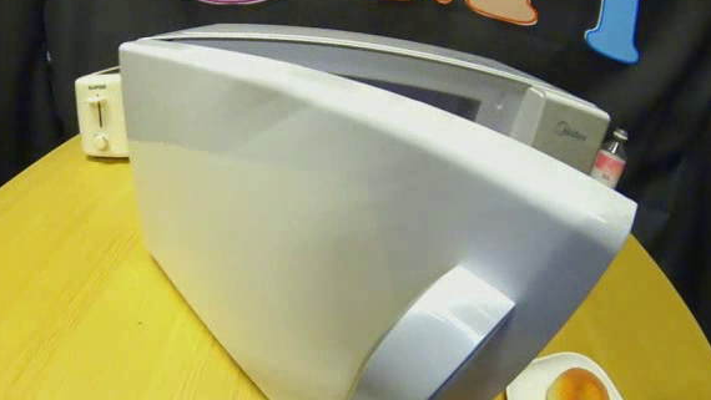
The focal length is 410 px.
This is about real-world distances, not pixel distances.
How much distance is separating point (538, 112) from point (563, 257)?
25.3 centimetres

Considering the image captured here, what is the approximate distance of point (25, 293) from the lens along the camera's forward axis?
0.919ft

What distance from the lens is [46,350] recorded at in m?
0.231

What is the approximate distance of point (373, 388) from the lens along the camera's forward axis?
0.321 feet

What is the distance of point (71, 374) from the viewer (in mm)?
221

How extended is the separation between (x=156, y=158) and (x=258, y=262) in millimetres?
137

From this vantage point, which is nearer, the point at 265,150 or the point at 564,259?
the point at 564,259

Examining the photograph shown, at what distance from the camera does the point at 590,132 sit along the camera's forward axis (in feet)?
0.995

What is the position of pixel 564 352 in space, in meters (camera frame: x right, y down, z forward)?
(0.225, 0.160, 0.344)

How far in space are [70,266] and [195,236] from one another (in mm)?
214

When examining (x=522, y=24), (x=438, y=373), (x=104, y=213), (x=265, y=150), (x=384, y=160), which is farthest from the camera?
(x=522, y=24)

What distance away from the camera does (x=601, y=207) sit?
0.086m

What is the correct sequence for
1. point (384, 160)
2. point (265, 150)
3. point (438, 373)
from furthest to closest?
point (265, 150) > point (384, 160) > point (438, 373)

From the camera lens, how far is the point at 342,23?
0.697m

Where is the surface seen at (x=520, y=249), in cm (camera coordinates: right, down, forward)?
(4.3, 1.3, 9.6)

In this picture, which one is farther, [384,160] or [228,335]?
[228,335]

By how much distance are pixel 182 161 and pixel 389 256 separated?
160 millimetres

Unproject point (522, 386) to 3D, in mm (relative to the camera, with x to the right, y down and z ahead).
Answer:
(156, 173, 293)

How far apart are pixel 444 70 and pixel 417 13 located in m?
0.469

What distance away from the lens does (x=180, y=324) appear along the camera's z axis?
0.981ft

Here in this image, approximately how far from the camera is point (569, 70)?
701mm

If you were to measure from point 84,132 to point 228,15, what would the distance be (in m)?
0.386

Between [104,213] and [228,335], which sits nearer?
[228,335]
